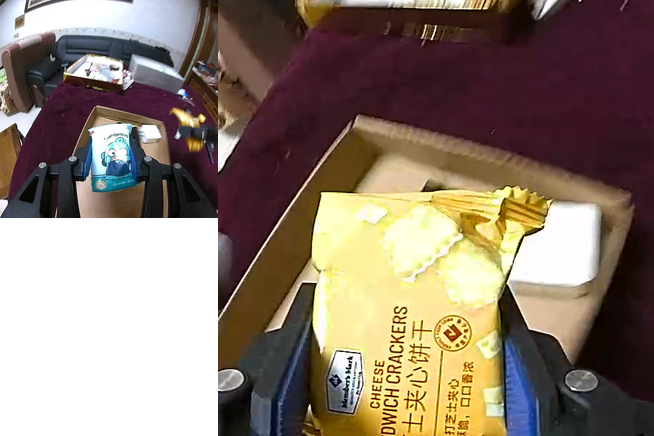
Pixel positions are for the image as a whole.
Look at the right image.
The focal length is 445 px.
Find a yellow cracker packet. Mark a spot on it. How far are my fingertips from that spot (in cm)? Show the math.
Where the fingertips would meet: at (404, 310), depth ≈ 12.9 cm
Yellow cracker packet: at (417, 325), depth ≈ 9.8 cm
Forward = object depth - fingertip depth = 9.8 - 12.9 = -3.1 cm
Right of the fingertips ≈ 0.3 cm
Down from the fingertips ≈ -0.5 cm
Total distance = √(forward² + right² + down²) = √((-3.1)² + 0.3² + (-0.5)²) = 3.2 cm
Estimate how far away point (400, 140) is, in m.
0.292
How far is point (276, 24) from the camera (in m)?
1.351
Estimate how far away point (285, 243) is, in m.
0.303
